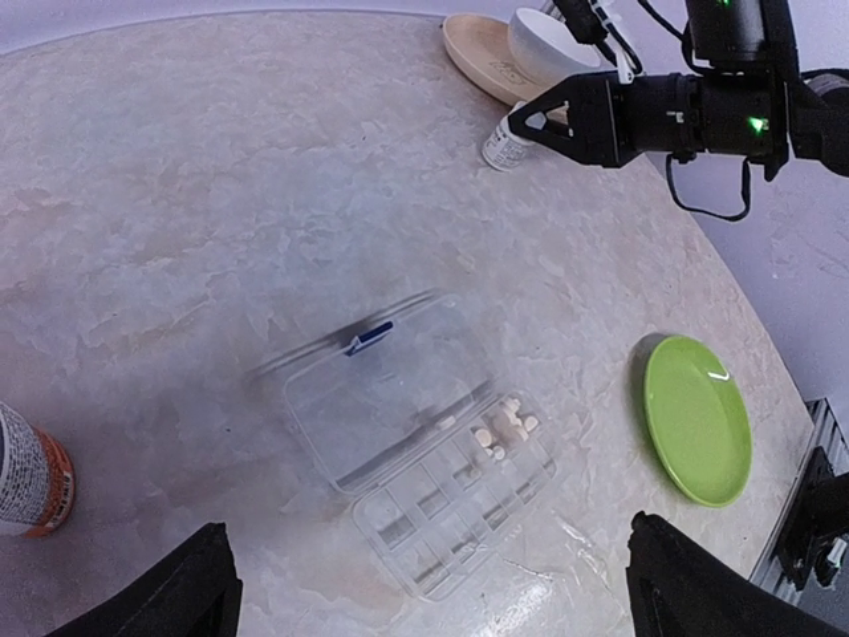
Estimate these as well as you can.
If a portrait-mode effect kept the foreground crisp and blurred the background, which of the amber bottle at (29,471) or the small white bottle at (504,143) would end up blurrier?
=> the small white bottle
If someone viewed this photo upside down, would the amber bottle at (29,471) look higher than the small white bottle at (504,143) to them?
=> yes
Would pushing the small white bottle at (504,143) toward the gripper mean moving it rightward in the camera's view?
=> no
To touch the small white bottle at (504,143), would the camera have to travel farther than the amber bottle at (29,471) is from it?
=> yes
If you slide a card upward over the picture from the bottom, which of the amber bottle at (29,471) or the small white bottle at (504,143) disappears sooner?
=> the amber bottle
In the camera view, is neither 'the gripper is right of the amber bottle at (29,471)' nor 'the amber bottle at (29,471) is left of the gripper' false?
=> yes
